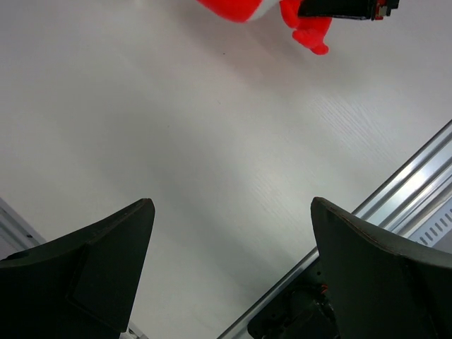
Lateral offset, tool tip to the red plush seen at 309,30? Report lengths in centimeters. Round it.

right 9 cm

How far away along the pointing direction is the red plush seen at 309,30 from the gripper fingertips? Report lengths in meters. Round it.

0.25 m

